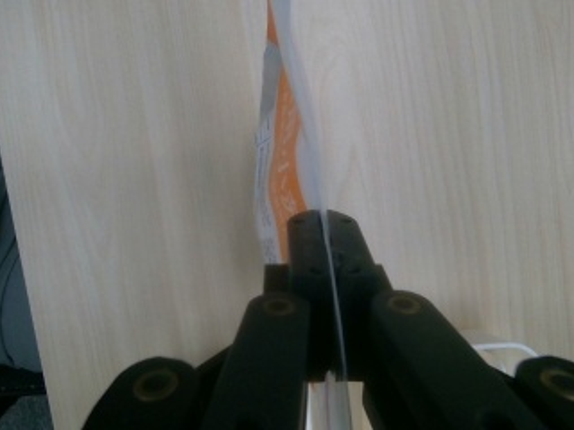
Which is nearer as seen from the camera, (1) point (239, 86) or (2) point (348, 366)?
(2) point (348, 366)

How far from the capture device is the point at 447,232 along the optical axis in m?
0.306

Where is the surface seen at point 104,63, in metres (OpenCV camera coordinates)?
(-0.133, -0.111, 0.282)

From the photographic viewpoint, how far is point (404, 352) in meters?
0.060

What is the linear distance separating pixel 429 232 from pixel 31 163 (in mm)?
305

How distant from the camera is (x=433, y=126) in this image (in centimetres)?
29.9

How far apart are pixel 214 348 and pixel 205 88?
0.651ft

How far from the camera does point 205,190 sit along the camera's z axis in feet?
0.963

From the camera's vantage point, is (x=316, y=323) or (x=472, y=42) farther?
(x=472, y=42)

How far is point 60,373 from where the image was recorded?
0.295m

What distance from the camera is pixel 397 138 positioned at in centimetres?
29.8

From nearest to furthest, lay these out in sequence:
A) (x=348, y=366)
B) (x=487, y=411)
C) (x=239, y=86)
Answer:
1. (x=487, y=411)
2. (x=348, y=366)
3. (x=239, y=86)

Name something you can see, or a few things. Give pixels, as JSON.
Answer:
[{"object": "thin pouch", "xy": [284, 135]}]

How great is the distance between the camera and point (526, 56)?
0.298 meters

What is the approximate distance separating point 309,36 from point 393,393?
278 mm

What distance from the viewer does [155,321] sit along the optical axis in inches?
11.75

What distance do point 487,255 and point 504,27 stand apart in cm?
17.5

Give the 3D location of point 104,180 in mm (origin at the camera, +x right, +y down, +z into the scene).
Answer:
(-136, -26, 288)
